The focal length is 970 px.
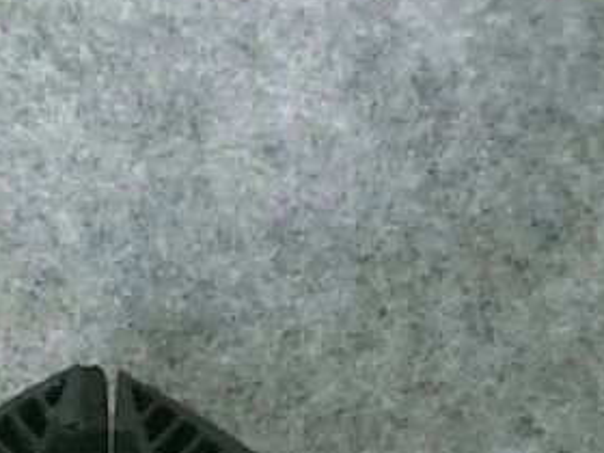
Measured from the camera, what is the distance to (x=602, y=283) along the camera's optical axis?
146 mm

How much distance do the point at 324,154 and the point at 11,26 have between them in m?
0.05

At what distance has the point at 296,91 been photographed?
0.475ft

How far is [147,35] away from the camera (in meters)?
0.14

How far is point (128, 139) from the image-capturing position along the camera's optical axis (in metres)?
0.14

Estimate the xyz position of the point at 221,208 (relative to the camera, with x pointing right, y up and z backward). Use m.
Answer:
(-0.012, 0.003, -0.142)

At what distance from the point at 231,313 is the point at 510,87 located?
0.05 metres

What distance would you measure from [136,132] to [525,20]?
5.9cm

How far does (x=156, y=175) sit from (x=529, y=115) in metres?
0.06

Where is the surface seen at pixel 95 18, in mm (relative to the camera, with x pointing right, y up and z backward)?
(-31, 31, -143)

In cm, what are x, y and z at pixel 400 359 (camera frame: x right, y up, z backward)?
(1.4, -1.9, -14.2)

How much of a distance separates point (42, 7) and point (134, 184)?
0.03 m

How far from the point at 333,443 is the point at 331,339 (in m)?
0.01

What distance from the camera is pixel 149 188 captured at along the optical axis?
141 mm

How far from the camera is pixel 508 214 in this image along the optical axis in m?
0.15

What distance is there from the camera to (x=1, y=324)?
0.449 ft

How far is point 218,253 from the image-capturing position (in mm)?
141

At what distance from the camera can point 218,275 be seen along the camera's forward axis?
0.14m
